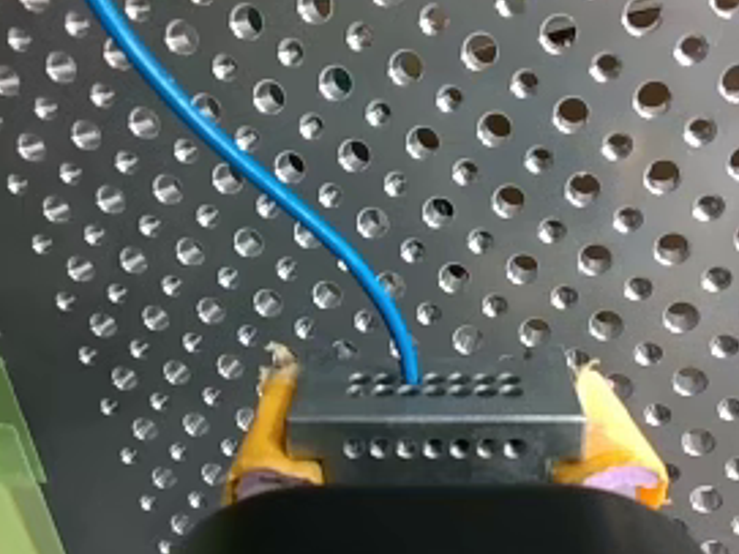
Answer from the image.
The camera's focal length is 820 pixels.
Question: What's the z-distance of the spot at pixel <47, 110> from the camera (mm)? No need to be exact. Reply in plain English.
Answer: The spot at pixel <47, 110> has a depth from the camera of 253 mm.

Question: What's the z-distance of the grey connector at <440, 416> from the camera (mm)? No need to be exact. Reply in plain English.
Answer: The grey connector at <440, 416> has a depth from the camera of 111 mm.

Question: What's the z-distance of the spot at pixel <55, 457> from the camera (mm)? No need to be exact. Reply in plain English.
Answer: The spot at pixel <55, 457> has a depth from the camera of 306 mm.

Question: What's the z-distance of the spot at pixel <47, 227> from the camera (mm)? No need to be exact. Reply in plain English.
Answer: The spot at pixel <47, 227> has a depth from the camera of 267 mm.

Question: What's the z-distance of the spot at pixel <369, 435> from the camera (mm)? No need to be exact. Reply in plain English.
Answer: The spot at pixel <369, 435> has a depth from the camera of 112 mm.

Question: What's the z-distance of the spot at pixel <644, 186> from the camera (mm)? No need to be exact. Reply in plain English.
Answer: The spot at pixel <644, 186> has a depth from the camera of 210 mm.

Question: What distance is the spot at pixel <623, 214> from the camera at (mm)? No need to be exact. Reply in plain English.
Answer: From the viewpoint of this photo, the spot at pixel <623, 214> is 217 mm away.

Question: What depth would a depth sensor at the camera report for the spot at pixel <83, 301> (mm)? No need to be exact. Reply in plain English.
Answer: The distance from the camera to the spot at pixel <83, 301> is 275 mm.

